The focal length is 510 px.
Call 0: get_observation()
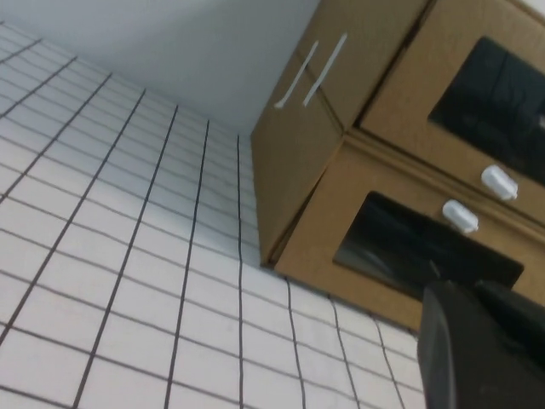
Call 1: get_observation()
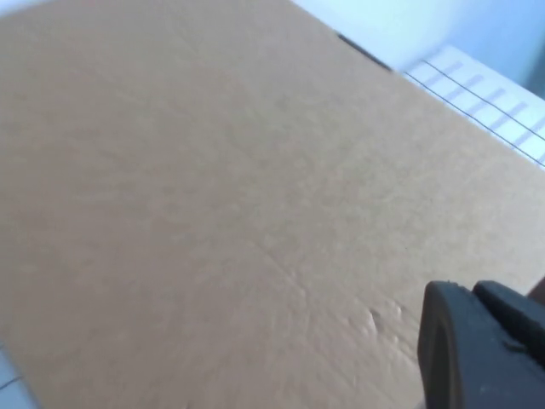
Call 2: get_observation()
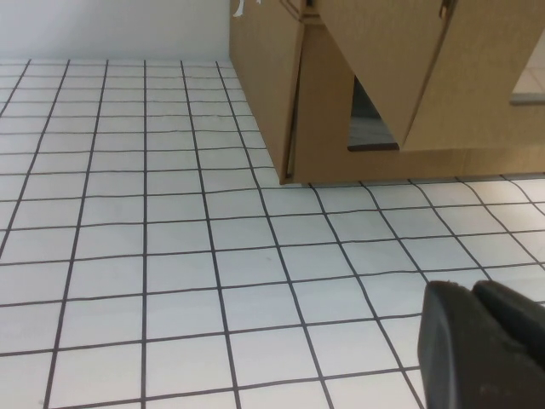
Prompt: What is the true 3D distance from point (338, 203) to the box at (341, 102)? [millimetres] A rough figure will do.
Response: 81mm

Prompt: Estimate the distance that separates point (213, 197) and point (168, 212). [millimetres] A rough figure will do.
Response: 41mm

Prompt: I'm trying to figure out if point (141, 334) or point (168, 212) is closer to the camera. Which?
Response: point (141, 334)

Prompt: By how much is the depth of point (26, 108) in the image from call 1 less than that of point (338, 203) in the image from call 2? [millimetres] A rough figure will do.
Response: 59mm

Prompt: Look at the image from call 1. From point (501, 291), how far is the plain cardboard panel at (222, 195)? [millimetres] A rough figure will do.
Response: 231mm

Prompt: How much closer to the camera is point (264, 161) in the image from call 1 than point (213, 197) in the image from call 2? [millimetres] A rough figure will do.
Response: 76mm

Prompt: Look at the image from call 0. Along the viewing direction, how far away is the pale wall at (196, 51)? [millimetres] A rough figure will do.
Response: 679mm

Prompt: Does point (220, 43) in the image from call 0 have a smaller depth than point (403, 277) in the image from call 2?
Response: no

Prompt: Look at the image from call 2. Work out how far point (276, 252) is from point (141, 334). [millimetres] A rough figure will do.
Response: 111mm

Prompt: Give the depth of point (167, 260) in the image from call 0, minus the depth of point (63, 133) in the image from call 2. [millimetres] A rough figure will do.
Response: -90mm

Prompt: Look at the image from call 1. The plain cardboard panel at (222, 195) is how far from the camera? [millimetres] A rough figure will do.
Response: 317mm

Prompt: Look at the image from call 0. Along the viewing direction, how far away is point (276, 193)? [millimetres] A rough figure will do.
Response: 498mm

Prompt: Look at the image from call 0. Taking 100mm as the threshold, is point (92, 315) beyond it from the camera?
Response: yes

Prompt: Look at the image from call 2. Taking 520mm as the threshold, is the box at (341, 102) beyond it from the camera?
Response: no

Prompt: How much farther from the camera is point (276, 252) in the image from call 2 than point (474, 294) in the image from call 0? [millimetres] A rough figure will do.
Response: 265mm

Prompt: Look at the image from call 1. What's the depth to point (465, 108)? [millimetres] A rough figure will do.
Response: 920mm

